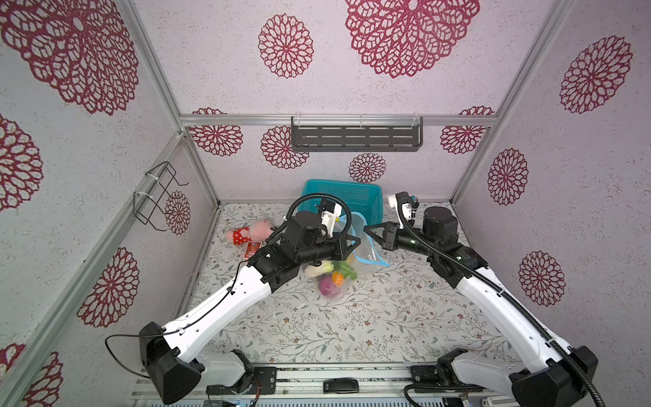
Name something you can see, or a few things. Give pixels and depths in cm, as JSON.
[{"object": "small black device on rail", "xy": [332, 385], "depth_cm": 72.3}]
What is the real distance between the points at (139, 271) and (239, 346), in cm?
38.7
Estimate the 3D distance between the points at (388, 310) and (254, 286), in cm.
59.4
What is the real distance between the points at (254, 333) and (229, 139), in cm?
74.6
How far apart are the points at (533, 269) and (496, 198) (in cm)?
30.6
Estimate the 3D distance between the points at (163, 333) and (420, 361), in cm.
72.1
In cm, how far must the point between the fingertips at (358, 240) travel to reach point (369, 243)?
3.9
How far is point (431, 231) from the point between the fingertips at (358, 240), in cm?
18.6
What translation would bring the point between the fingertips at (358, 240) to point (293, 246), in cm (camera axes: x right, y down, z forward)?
-15.3, 0.2, -16.2
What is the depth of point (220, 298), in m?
0.445
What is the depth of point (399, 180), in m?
1.198
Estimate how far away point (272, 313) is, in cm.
88.6
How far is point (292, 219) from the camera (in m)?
0.500
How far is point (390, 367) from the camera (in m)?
0.786
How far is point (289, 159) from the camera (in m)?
1.104
